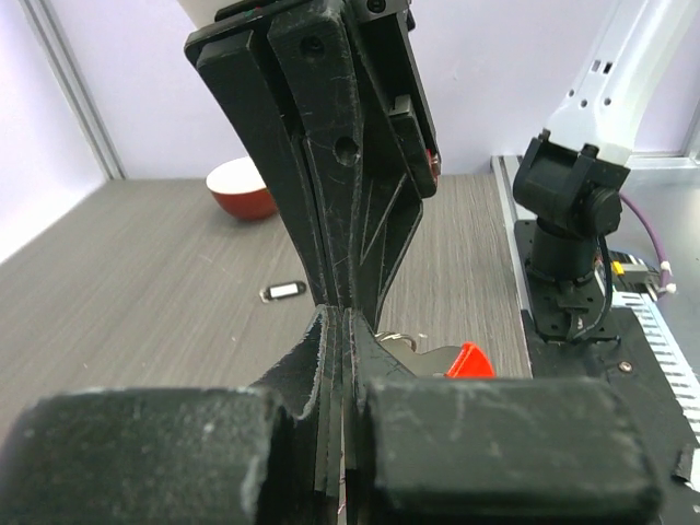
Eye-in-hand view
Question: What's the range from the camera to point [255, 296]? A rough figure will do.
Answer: 49 cm.

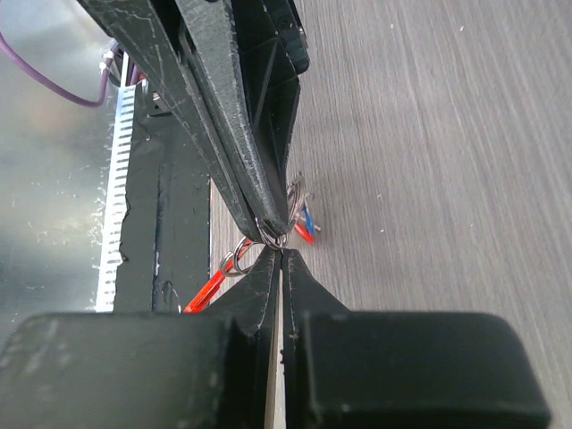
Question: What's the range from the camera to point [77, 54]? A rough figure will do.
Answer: 48 cm.

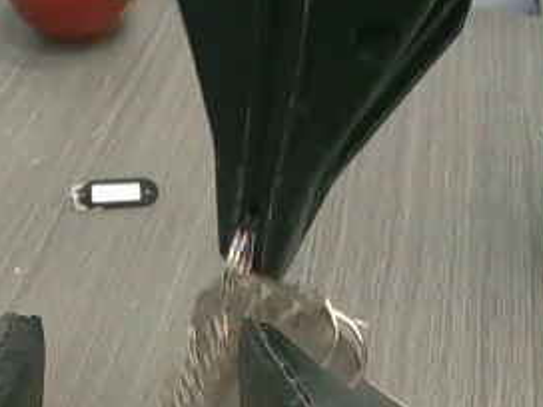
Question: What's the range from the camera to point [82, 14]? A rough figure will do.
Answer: 56 cm.

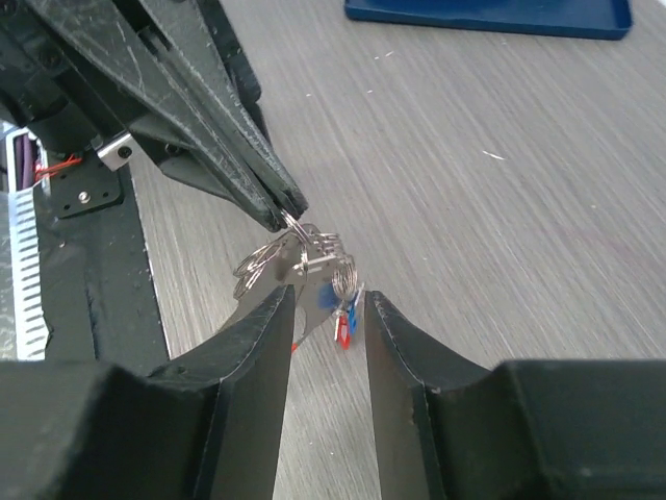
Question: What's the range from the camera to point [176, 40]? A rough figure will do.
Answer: 13 cm.

